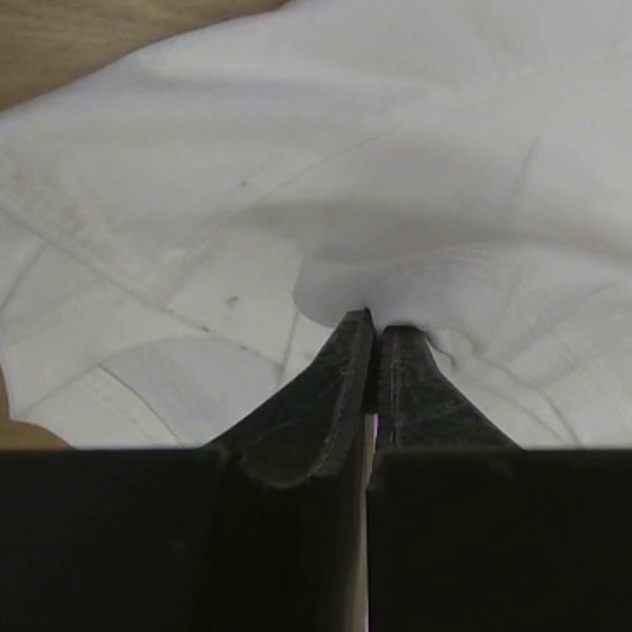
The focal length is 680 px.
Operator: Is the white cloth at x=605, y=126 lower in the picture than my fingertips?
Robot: No.
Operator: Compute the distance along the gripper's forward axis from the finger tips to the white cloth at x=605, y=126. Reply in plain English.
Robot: 9.3 cm ahead.
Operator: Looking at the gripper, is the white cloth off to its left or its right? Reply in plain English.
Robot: Pretty sure it's right.
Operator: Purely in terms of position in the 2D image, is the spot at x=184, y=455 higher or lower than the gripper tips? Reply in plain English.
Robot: The spot at x=184, y=455 is lower in the 2D image.
